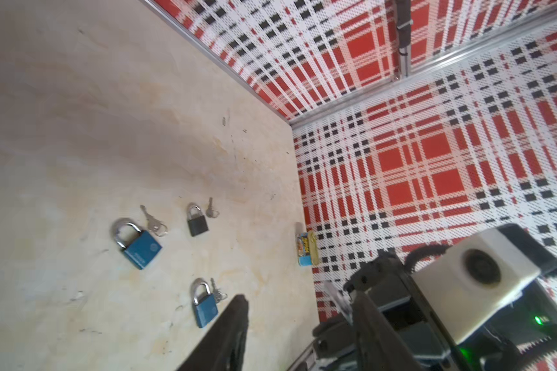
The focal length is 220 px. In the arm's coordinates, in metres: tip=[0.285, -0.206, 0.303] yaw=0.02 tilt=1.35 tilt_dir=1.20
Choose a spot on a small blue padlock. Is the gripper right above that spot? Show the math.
Small blue padlock: pixel (142, 249)
Going straight down, the gripper lands at: (30, 343)
Offset right in the image: about 0.052 m
Offset up in the image: about 0.100 m
Image right, in the arm's axes = (cos(yaw), sin(yaw)) = (cos(0.02), sin(0.02)) = (1.000, 0.020)
Image up, in the arm's axes = (-sin(yaw), cos(yaw)) = (-0.020, 1.000)
Move = offset right * image right + offset up * image up = 0.052 * (1.000, 0.020) + 0.100 * (-0.020, 1.000) = (0.050, 0.101) m
Goal = tip + move = (0.285, -0.206) + (0.050, 0.101) = (0.335, -0.105) m
Distance to move = sqrt(0.050^2 + 0.101^2) = 0.113 m
Lined up (within 0.02 m)? 0.113 >= 0.02, so no
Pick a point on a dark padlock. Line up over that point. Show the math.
Dark padlock: pixel (196, 221)
Going straight down, the gripper lands at: (30, 343)
Offset right in the image: about 0.118 m
Offset up in the image: about 0.172 m
Image right, in the arm's axes = (cos(yaw), sin(yaw)) = (cos(0.02), sin(0.02)) = (1.000, 0.020)
Image up, in the arm's axes = (-sin(yaw), cos(yaw)) = (-0.020, 1.000)
Move = offset right * image right + offset up * image up = 0.118 * (1.000, 0.020) + 0.172 * (-0.020, 1.000) = (0.115, 0.174) m
Goal = tip + move = (0.285, -0.206) + (0.115, 0.174) = (0.400, -0.032) m
Distance to move = sqrt(0.115^2 + 0.174^2) = 0.209 m
Lined up before moving (within 0.02 m)? 0.209 >= 0.02, so no
